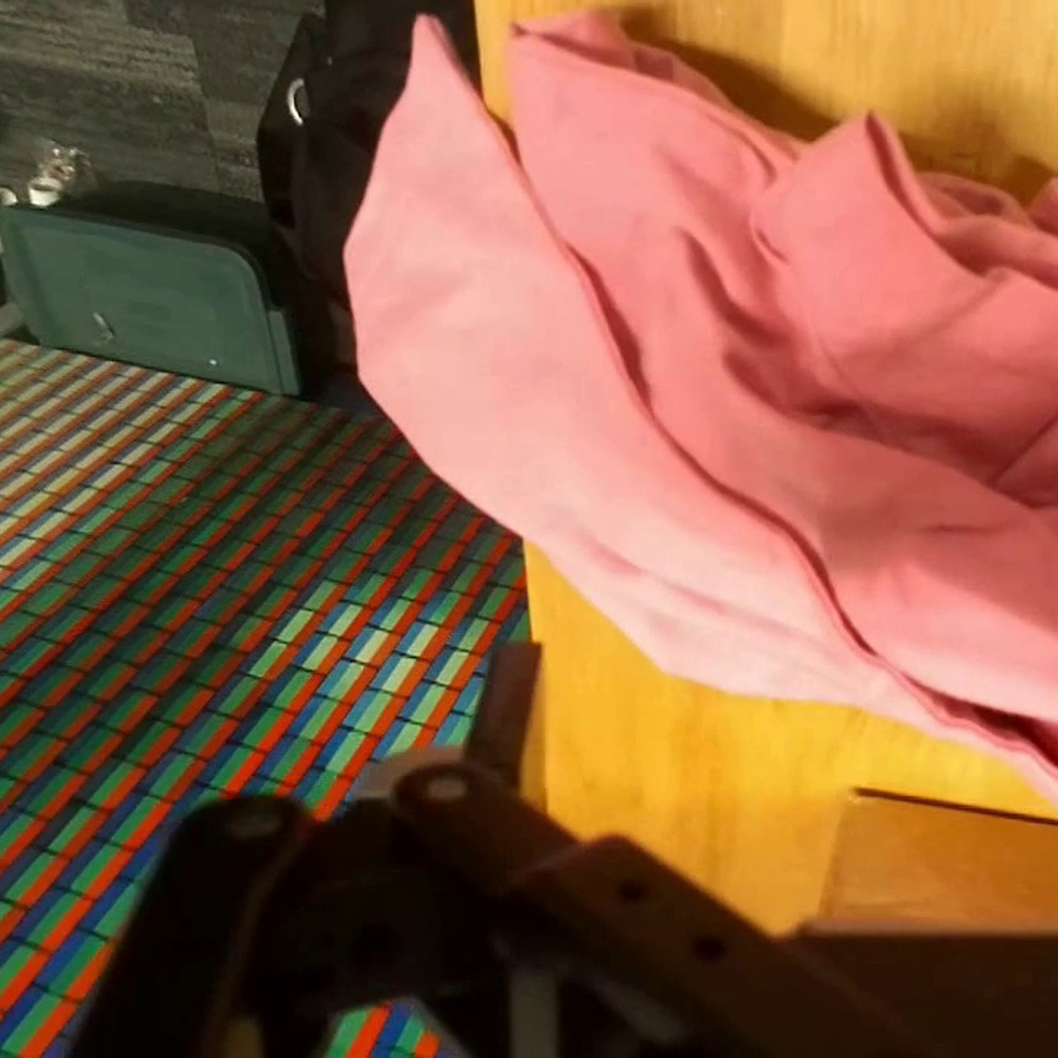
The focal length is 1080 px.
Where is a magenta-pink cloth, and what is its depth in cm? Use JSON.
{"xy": [892, 431], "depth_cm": 20.2}
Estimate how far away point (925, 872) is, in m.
0.303
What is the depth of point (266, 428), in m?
1.276
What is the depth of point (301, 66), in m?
1.214
